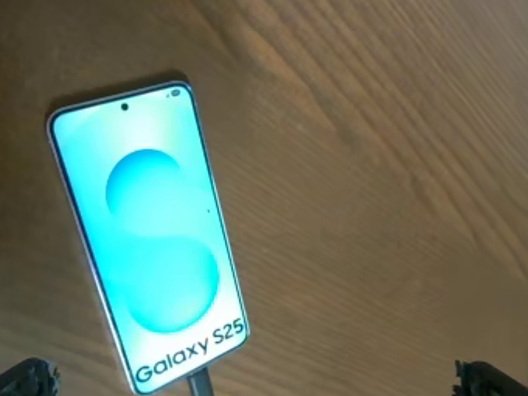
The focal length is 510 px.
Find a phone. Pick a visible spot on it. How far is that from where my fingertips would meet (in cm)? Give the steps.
Where the fingertips would meet: pixel (247, 391), depth ≈ 9.5 cm
Phone: pixel (126, 138), depth ≈ 22.7 cm
Forward = object depth - fingertip depth = 22.7 - 9.5 = 13.2 cm
Right of the fingertips ≈ -5.6 cm
Down from the fingertips ≈ -6.7 cm
Total distance = √(forward² + right² + down²) = √(13.2² + (-5.6)² + (-6.7)²) = 15.8 cm
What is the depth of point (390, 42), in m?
0.324
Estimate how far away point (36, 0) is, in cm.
20.6
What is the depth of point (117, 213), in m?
0.229
